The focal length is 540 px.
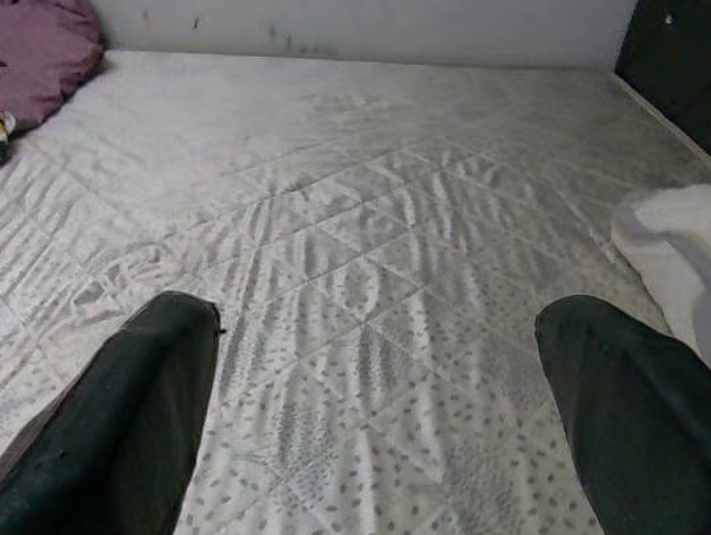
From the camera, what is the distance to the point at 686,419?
0.07 metres

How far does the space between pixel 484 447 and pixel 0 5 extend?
132.1 cm

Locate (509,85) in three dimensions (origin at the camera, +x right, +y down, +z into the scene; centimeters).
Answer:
(33.9, -40.0, 120.4)

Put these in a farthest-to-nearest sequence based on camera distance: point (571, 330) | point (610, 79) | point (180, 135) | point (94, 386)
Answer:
point (610, 79), point (180, 135), point (571, 330), point (94, 386)

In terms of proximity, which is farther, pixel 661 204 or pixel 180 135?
pixel 180 135

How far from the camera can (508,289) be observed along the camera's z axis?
65.8 cm

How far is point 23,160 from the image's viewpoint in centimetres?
84.1

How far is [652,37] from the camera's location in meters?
1.15

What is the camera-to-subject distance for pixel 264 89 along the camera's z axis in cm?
112.0

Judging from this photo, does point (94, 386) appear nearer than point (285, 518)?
Yes

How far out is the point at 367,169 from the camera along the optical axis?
875 millimetres

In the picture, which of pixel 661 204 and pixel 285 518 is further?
pixel 661 204

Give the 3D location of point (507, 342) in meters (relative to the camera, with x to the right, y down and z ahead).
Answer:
(0.164, 0.082, 0.586)

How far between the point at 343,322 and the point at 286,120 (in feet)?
1.77

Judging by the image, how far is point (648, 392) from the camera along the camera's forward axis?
7.3 cm

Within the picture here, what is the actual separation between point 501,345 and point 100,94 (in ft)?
3.02

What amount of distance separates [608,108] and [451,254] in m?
0.64

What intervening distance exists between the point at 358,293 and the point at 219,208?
260 mm

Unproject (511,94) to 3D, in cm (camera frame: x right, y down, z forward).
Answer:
(32.9, -36.4, 115.6)

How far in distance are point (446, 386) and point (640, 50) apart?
3.335 ft

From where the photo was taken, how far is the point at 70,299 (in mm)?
600

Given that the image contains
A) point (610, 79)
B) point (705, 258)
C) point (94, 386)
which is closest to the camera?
point (94, 386)

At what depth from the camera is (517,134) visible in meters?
1.01
